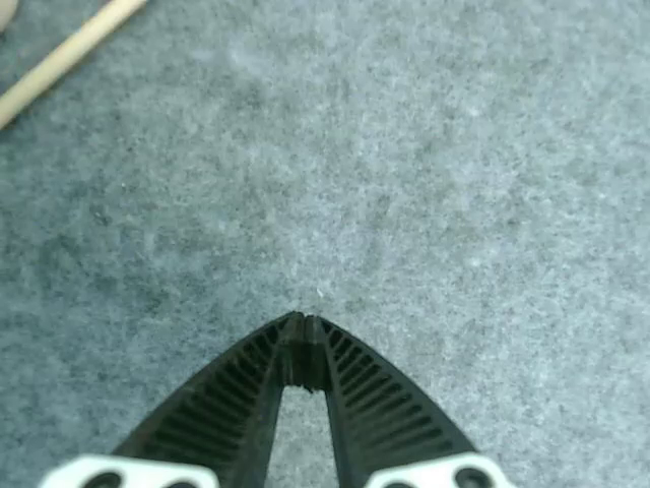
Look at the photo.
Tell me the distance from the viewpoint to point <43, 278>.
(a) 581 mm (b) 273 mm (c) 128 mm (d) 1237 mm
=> (c) 128 mm
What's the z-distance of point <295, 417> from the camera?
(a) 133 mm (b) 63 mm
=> (a) 133 mm
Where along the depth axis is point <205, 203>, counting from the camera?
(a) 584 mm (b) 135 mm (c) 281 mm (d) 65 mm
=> (b) 135 mm
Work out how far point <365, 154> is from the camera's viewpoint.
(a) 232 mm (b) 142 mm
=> (b) 142 mm
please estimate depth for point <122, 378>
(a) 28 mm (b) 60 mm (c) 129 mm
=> (c) 129 mm
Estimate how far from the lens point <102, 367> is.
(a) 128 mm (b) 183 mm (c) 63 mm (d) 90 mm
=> (a) 128 mm
